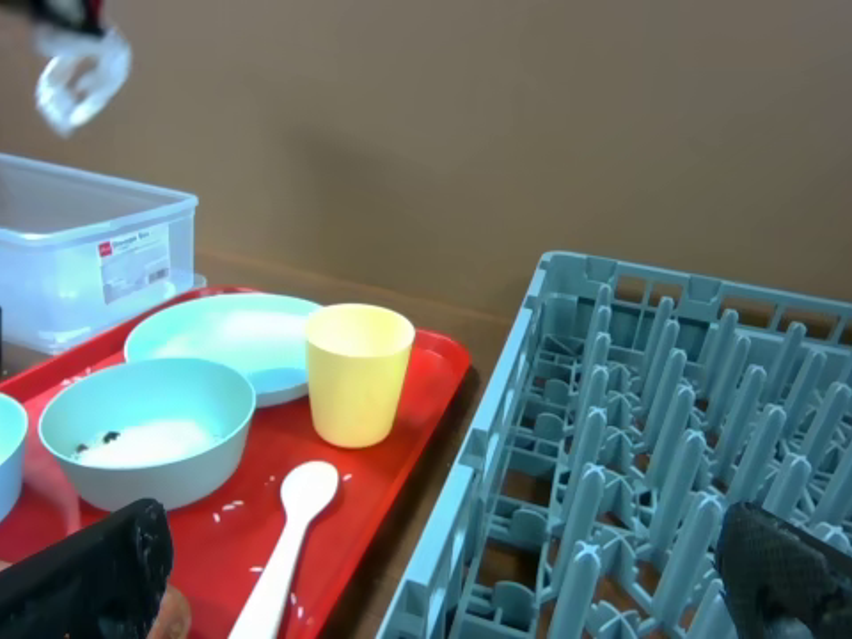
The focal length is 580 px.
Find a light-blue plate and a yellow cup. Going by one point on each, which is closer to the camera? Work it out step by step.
Light-blue plate: pixel (240, 329), depth ≈ 54.2 cm
Yellow cup: pixel (357, 334), depth ≈ 41.5 cm
Comparison: 41.5 < 54.2
Answer: yellow cup
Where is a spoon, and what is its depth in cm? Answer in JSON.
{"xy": [311, 481], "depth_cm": 36.0}
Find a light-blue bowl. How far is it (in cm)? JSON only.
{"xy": [153, 391], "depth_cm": 39.0}
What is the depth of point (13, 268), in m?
0.45
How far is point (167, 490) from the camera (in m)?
0.32
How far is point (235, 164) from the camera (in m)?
0.69
